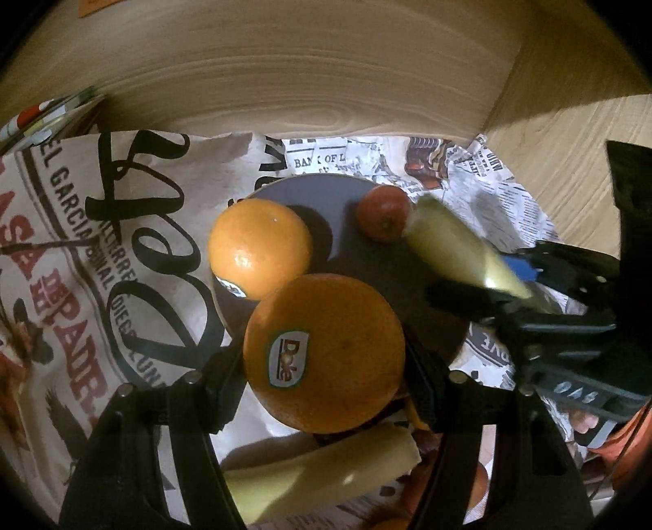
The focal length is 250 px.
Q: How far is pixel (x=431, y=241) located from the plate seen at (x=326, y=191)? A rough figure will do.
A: 13 centimetres
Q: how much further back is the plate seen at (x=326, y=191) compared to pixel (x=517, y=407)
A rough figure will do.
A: 17 centimetres
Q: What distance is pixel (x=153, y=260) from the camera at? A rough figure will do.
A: 16 centimetres
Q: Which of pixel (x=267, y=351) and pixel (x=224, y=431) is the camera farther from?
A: Pixel (x=224, y=431)
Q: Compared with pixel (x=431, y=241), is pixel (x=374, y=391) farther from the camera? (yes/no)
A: No
